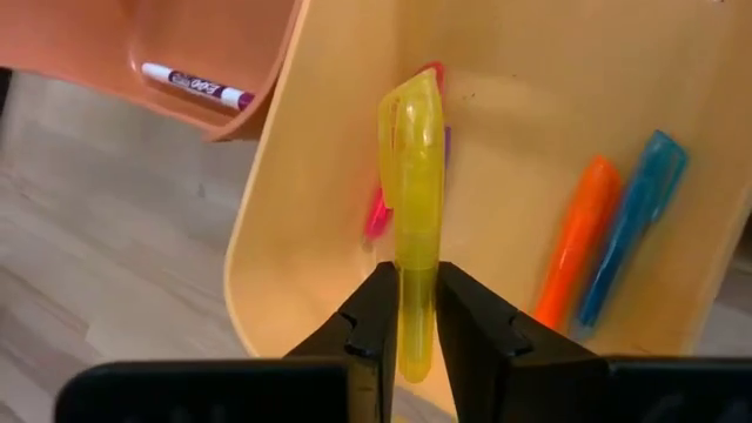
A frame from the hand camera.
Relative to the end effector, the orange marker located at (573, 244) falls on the right.
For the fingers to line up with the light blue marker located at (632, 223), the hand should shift 3 inches to the right.
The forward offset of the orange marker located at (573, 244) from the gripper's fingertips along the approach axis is 2 inches.
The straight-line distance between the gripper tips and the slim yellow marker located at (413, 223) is 1 inch.
